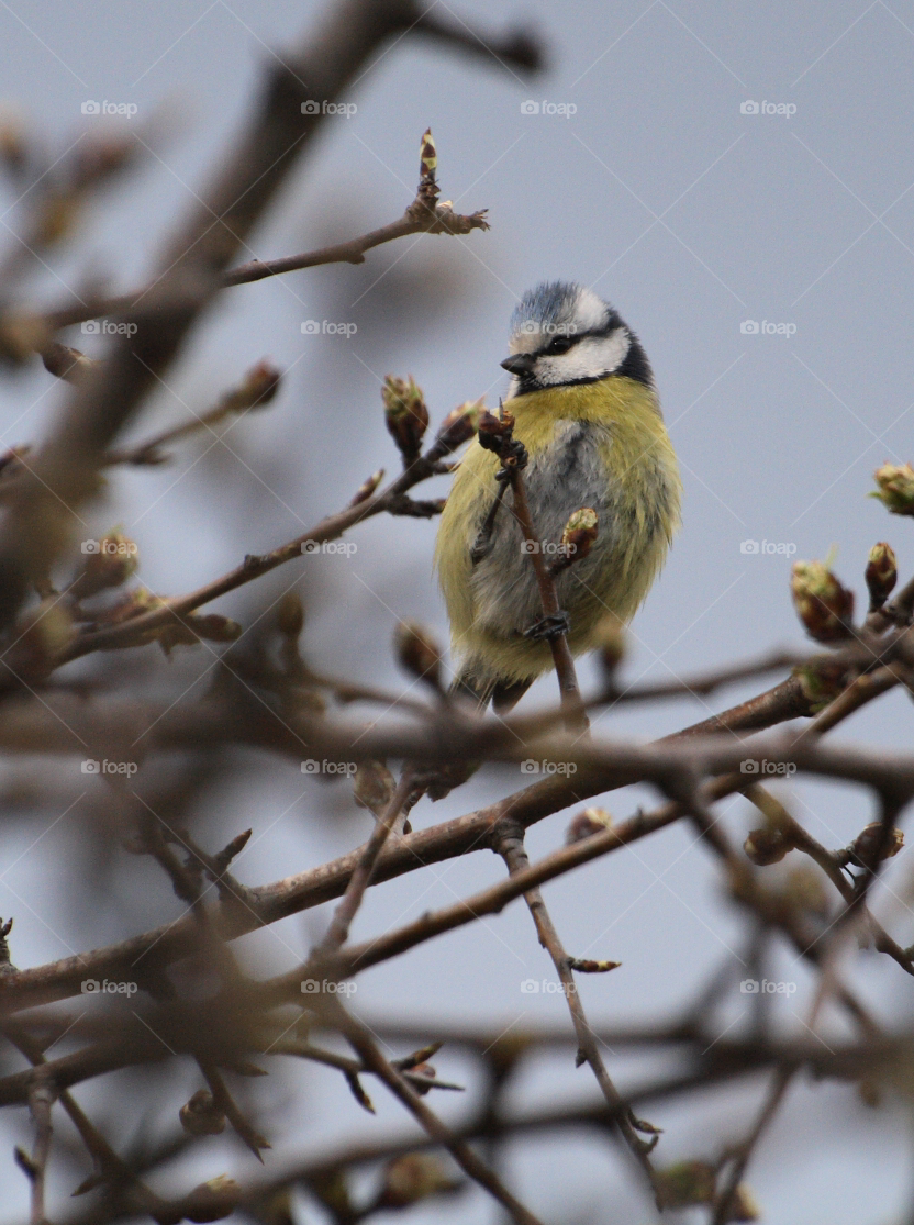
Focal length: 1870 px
What gripper opening do I need for the small bird? Say it as you would aloud.
=> Forty-five millimetres
